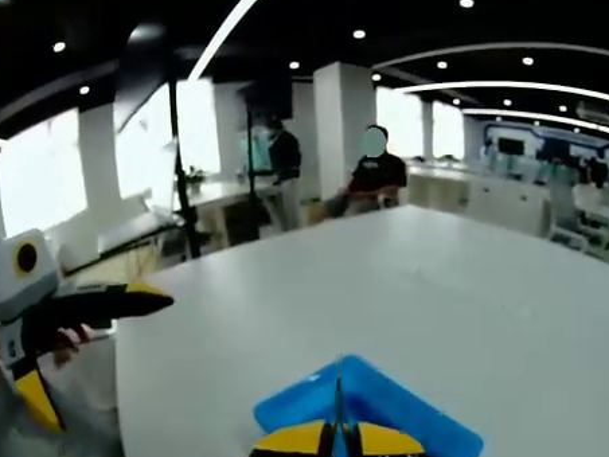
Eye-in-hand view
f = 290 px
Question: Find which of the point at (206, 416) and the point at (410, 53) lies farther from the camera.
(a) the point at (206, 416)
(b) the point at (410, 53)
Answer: b

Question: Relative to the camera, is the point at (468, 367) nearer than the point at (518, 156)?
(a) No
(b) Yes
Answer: b

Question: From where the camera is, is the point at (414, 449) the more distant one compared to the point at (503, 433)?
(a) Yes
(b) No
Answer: b

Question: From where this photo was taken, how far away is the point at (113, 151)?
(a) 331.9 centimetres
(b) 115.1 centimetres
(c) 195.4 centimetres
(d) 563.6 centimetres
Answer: a

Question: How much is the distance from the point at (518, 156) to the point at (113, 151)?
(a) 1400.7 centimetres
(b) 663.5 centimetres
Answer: b

